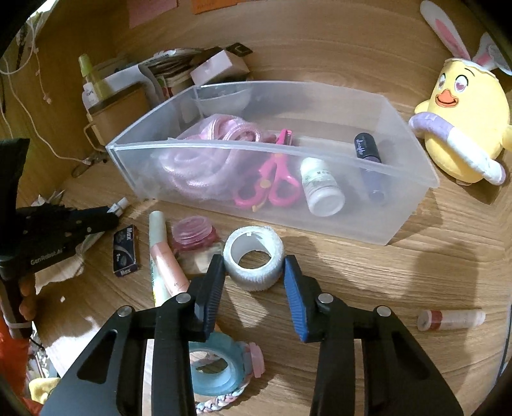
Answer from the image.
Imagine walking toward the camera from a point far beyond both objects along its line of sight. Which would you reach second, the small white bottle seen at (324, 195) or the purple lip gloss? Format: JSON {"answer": "the small white bottle"}
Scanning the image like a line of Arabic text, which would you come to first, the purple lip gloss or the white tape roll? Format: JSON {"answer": "the purple lip gloss"}
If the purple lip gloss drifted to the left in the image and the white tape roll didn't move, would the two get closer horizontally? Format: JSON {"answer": "yes"}
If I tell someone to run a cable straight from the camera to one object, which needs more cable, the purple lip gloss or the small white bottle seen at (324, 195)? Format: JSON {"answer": "the purple lip gloss"}
